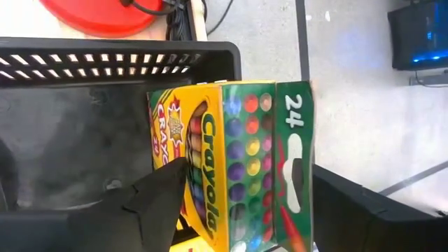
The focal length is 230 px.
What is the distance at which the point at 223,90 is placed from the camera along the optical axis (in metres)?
0.081

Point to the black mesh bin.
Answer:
(84,59)

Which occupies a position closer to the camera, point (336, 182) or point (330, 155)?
point (336, 182)

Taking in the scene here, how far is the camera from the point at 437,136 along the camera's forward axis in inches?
87.74

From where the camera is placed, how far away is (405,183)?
6.863ft

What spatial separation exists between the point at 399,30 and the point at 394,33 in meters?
0.039

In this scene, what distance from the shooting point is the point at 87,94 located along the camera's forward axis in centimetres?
25.0

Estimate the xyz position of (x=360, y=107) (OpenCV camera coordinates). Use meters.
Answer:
(1.066, -0.151, 1.729)

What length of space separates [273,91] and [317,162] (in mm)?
1656

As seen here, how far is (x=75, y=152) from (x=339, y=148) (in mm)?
1766

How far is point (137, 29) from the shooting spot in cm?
25.9

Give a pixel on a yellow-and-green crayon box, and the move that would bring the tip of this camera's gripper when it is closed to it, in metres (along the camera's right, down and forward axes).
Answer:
(238, 164), offset (-0.004, -0.004, -0.024)

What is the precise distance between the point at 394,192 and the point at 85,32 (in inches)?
101.05

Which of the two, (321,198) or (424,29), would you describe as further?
(424,29)

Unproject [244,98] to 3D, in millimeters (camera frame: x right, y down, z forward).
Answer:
(9, -10, 84)

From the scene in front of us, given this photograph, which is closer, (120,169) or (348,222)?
(348,222)

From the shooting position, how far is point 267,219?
0.303 feet

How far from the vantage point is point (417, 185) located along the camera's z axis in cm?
217.7

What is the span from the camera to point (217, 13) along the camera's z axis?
1176 mm
